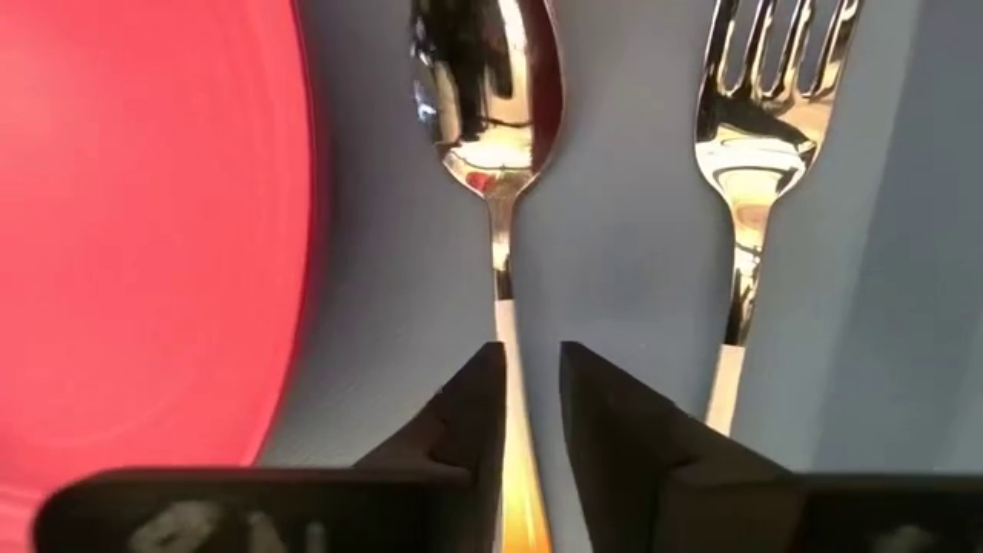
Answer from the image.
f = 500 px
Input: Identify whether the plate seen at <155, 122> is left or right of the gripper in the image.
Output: left
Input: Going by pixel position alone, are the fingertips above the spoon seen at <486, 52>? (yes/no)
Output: No
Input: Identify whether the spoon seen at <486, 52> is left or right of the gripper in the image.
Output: left
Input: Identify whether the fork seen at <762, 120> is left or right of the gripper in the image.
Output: right
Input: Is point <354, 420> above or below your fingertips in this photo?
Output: Below
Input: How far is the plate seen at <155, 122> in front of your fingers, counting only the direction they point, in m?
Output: 0.044
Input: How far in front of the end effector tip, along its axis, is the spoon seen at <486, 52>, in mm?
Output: 22
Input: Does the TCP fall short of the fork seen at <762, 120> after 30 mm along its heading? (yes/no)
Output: No
